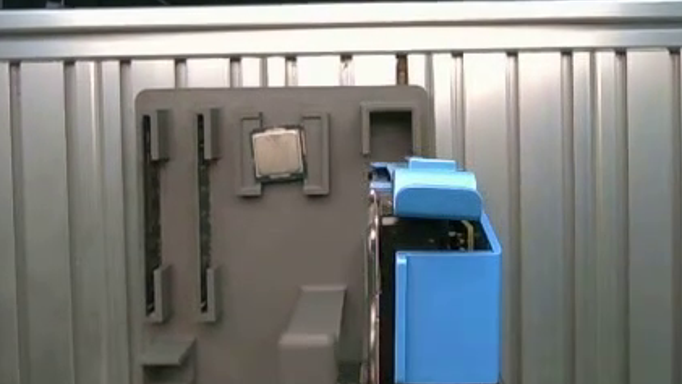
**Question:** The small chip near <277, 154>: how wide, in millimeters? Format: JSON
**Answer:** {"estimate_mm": 35}

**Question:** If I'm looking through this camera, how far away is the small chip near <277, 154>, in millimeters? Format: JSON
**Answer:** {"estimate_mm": 441}

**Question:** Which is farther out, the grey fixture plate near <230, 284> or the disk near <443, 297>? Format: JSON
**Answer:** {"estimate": "grey fixture plate"}

